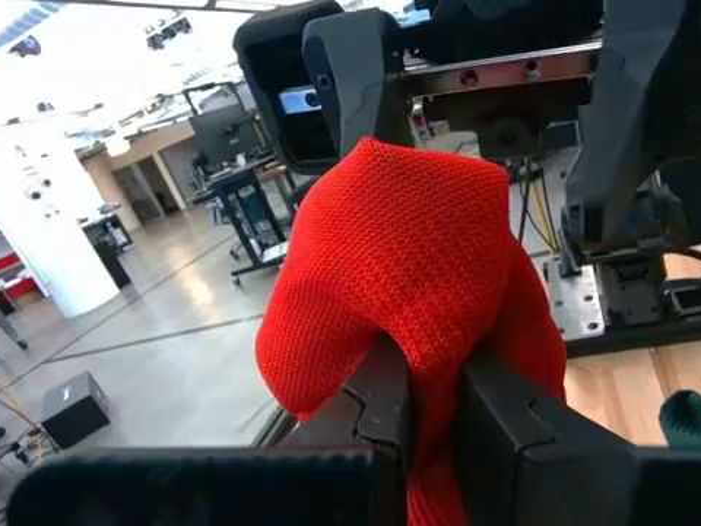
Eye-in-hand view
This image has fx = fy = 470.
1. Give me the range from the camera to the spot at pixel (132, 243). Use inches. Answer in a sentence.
The spot at pixel (132, 243) appears at a camera distance of 259.5 inches.
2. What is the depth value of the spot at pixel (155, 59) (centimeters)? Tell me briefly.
The spot at pixel (155, 59) sits 557.5 centimeters from the camera.
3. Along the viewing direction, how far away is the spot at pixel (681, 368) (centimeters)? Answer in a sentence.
The estimated depth of the spot at pixel (681, 368) from the camera is 36.7 centimeters.
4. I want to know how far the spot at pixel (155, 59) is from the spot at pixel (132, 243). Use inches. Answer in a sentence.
A string stretched from the spot at pixel (155, 59) to the spot at pixel (132, 243) would measure 95.0 inches.
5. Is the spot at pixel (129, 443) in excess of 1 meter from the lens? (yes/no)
Yes
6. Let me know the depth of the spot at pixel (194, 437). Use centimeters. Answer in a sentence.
The spot at pixel (194, 437) has a depth from the camera of 237.2 centimeters.
